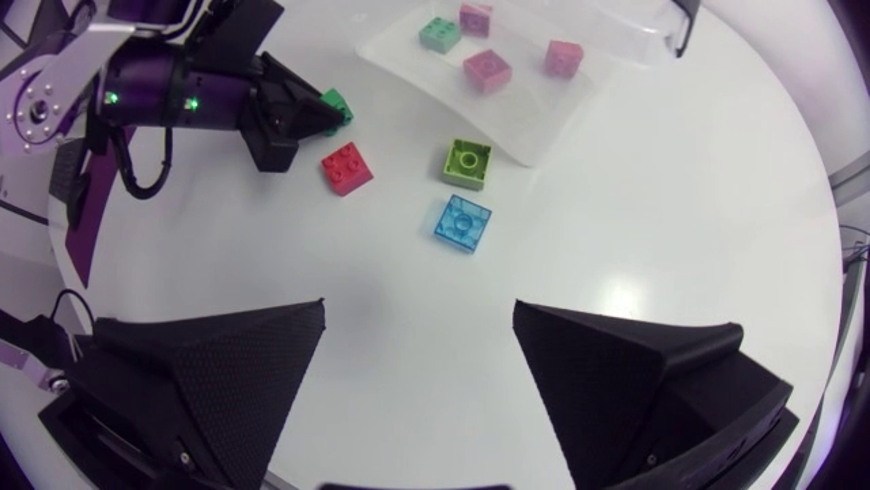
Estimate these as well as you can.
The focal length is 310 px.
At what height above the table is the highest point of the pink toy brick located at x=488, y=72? 1.0 inches.
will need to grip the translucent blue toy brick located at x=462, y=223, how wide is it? 1.2 inches.
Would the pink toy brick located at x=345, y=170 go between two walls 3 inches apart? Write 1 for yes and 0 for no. 1
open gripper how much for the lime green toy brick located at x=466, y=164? 1.3 inches.
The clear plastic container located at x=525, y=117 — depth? 10.0 inches.
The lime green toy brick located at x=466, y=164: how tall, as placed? 0.9 inches.
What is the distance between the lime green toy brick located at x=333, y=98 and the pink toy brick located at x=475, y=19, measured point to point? 6.5 inches.
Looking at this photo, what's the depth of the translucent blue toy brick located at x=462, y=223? 8.7 inches.
